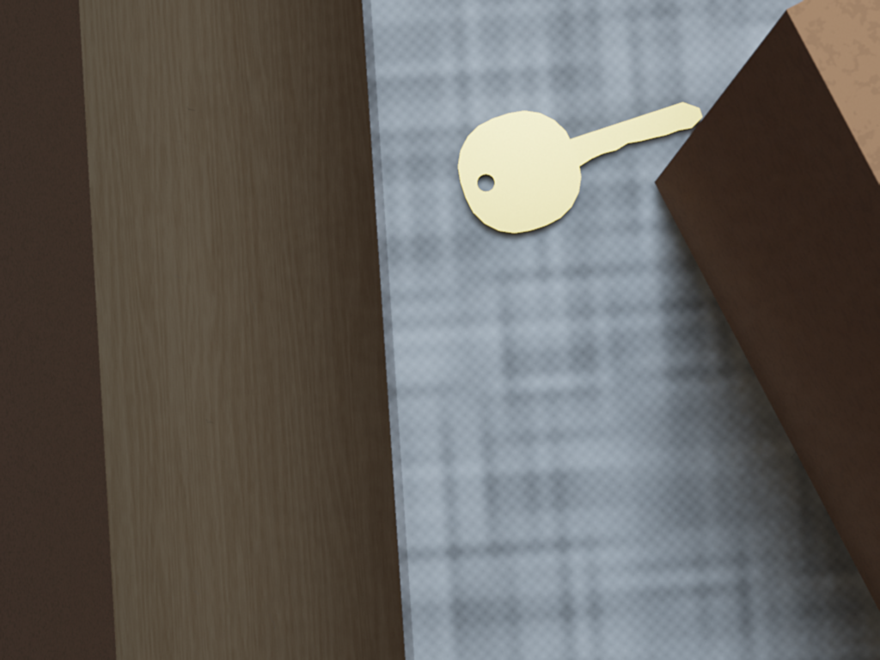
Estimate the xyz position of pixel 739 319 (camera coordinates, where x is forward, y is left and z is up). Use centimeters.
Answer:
(40.8, -6.3, 0.2)

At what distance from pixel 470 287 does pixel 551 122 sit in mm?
40

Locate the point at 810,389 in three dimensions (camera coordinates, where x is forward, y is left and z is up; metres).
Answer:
(0.370, -0.071, -0.011)

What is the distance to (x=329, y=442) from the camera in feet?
3.813

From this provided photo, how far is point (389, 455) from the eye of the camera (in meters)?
1.162

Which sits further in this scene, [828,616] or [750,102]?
[828,616]

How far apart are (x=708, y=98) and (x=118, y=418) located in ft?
2.581

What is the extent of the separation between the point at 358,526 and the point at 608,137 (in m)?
0.758

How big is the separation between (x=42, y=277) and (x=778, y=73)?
784 millimetres

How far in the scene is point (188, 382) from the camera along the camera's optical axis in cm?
116.5

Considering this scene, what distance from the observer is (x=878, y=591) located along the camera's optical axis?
40.9cm

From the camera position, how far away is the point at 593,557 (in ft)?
1.382

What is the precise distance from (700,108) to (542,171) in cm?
3.8

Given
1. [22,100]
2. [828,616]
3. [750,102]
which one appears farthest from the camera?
[22,100]

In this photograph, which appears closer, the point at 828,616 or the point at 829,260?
the point at 829,260

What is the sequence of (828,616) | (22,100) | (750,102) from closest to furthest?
1. (750,102)
2. (828,616)
3. (22,100)

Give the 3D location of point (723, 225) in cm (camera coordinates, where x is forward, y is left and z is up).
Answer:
(37.4, -5.5, 2.0)

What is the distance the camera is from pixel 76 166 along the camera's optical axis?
1133 mm

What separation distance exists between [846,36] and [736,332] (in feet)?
0.555

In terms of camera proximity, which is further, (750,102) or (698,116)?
(698,116)

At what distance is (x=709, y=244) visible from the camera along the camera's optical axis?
398mm

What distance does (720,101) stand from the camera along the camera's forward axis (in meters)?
0.322

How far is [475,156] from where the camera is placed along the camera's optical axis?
16.65 inches
